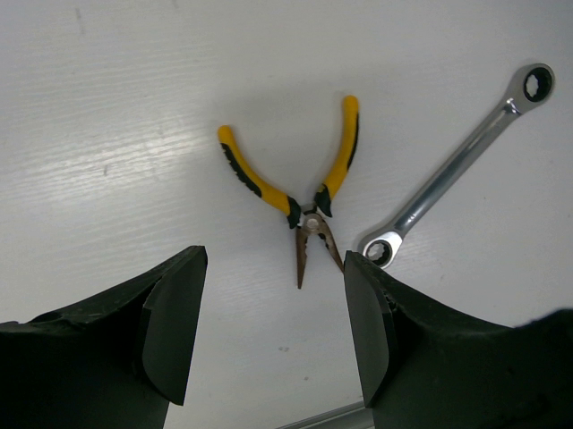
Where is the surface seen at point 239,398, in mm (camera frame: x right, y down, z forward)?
(-44, 168, 324)

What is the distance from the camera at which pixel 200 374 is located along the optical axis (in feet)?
1.020

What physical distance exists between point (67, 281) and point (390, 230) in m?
0.267

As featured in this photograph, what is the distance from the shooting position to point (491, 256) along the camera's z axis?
0.340m

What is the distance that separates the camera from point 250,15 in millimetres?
254

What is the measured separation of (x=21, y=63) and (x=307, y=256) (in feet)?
0.821

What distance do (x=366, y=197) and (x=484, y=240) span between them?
0.131m

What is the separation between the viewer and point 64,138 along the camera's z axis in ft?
0.819

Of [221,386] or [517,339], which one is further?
[221,386]

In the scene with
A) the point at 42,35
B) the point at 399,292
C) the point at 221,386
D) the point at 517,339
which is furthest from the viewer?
the point at 221,386

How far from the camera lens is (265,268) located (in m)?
0.299

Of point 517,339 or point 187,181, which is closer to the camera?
point 517,339

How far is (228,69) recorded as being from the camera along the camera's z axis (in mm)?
260

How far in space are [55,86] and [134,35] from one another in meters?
0.065

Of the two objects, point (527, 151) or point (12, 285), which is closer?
point (12, 285)

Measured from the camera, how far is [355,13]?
0.877ft

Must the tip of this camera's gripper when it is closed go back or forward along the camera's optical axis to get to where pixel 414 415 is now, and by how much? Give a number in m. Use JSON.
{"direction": "back", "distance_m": 0.077}

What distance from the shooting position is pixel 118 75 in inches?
9.72

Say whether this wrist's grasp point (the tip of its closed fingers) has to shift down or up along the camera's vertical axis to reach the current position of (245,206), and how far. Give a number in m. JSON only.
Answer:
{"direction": "up", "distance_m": 0.026}

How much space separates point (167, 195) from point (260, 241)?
83 mm

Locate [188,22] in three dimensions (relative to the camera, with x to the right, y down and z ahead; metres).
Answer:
(-0.070, -0.139, 0.248)

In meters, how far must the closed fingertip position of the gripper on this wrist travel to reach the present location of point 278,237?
0.146

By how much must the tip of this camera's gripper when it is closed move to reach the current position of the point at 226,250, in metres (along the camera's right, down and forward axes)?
(-0.043, 0.011, 0.140)

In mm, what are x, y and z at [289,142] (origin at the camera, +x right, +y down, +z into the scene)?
(2, -60, 280)

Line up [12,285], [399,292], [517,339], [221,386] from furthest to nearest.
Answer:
[221,386] → [12,285] → [399,292] → [517,339]

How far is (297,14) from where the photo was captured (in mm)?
260

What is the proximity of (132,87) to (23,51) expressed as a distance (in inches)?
2.76
